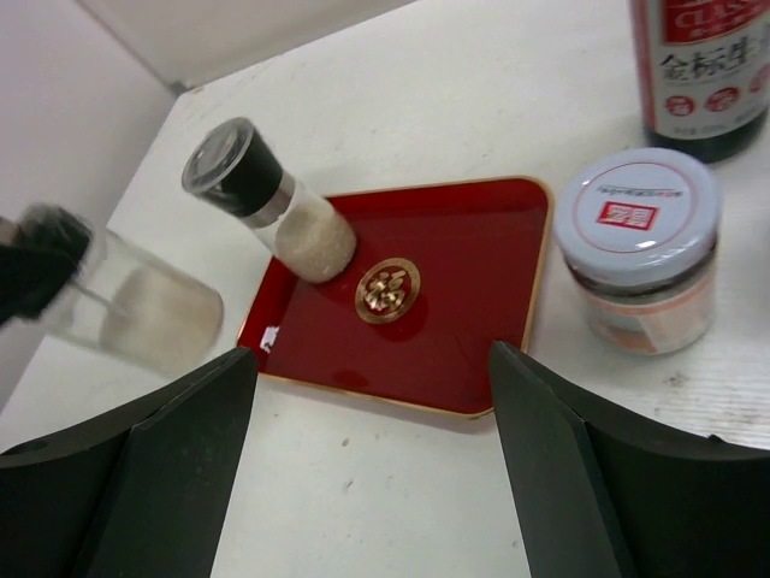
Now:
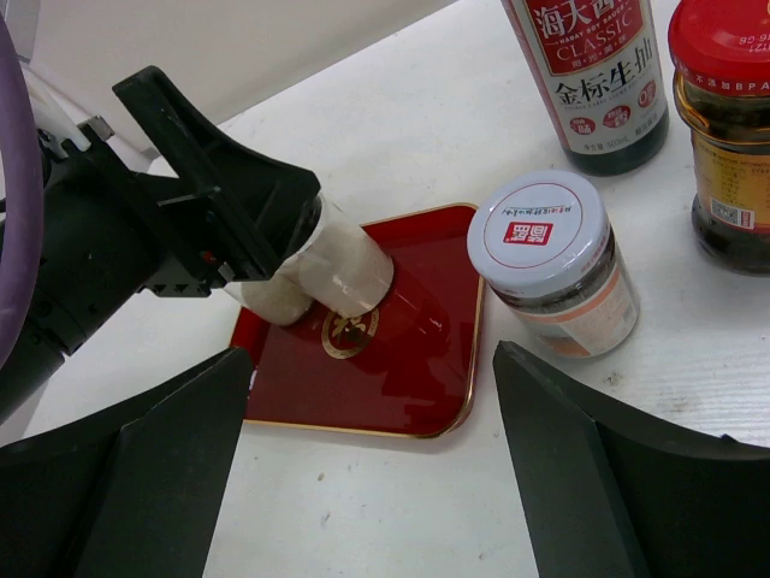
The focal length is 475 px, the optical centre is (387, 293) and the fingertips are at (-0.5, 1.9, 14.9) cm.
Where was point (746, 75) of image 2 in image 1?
out of view
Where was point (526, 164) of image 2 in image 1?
[595, 142]
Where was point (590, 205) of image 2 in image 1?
[705, 193]
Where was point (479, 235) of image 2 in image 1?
[567, 210]
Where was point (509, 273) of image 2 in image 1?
[598, 256]
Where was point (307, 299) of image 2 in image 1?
[343, 258]
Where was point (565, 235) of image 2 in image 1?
[673, 223]
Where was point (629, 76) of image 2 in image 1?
[749, 55]
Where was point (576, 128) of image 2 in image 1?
[672, 107]
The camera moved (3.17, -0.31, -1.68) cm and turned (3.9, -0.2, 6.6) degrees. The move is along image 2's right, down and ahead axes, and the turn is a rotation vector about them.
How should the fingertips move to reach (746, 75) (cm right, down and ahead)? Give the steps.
In image 1: out of view, so can't triangulate
Estimated depth ≈ 14.4 cm
Right of the camera ≈ 11.1 cm
Down from the camera ≈ -6.7 cm
From the fingertips = (right, down, depth) − fingertips = (11.1, -6.7, 14.4) − (-0.5, 1.9, 14.9) = (11.6, -8.6, -0.5) cm
Between the fingers? no
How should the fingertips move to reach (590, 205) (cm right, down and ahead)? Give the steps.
In image 1: (705, 193)
Lens distortion: small
With the camera's turn undone = (705, 193) rotated by (-3.9, 0.2, -6.6) degrees = (691, 191)
Shift in x = 691 − 590 = 101 px
Pixels from centre = 691 − 387 = 304 px
Depth = (focal length × move right − pixels from centre × move ahead) ÷ shift = (475 × 3.17 − 304 × (-1.68)) ÷ 101 = (1505.75 − (-510.72)) ÷ 101 = 2016.47 ÷ 101 = 20.0 cm
Right of the camera = (x − centre x) × depth ÷ focal length = (590 − 387) × 20.0 ÷ 475 = 8.5 cm
Down from the camera = (y − centre y) × depth ÷ focal length = (205 − 293) × 20.0 ÷ 475 = -3.7 cm
From the fingertips = (right, down, depth) − fingertips = (8.5, -3.7, 20.0) − (-0.5, 1.9, 14.9) = (9.0, -5.6, 5.1) cm
Between the fingers? no
